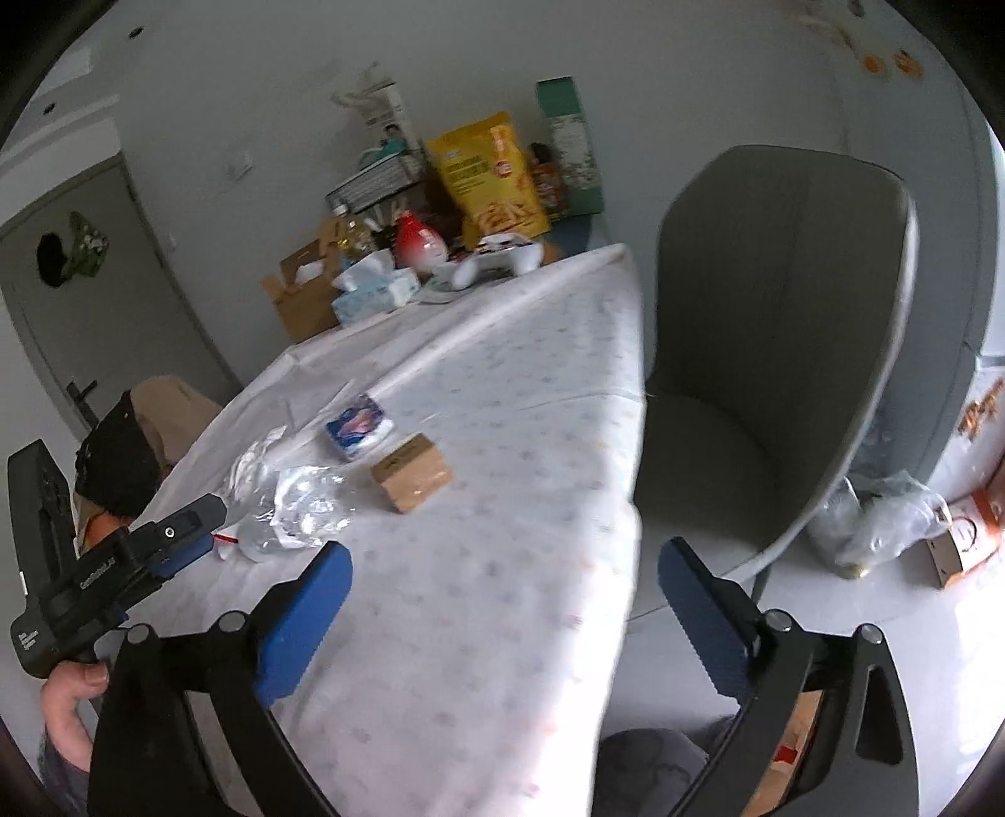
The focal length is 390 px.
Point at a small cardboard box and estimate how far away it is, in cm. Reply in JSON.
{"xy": [412, 472], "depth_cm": 24.8}
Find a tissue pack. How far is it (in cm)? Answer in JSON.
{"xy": [371, 291], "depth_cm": 59.1}
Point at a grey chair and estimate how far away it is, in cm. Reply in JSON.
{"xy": [772, 351], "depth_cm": 45.4}
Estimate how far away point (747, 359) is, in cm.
51.6
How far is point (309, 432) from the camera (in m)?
0.38
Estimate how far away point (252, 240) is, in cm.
108.8
